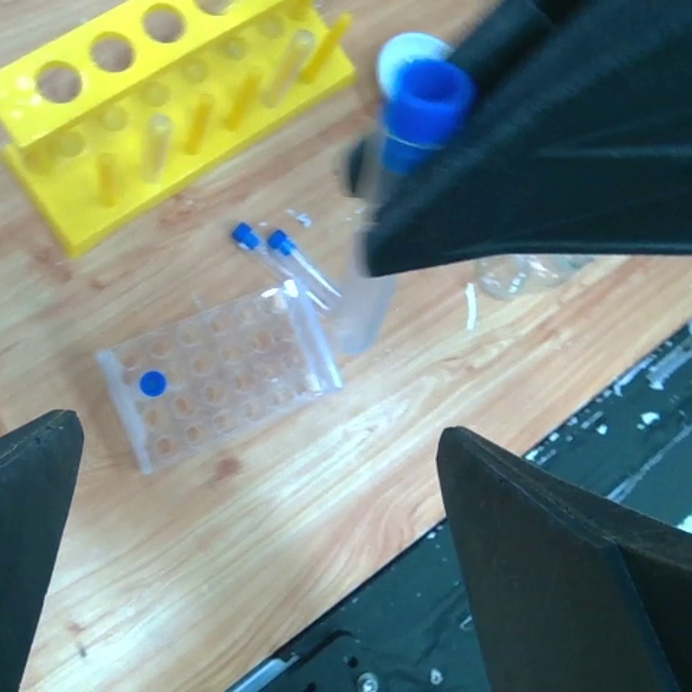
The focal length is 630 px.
<question>From the wrist camera, does the yellow tube rack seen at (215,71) show up left or right of the gripper? Tell me briefly.</question>
<answer>Left!</answer>
<question>How far past the fingertips, in the pointing direction, is the yellow tube rack (centimeters)? Tell me briefly.</question>
<answer>31.8 centimeters or so.</answer>
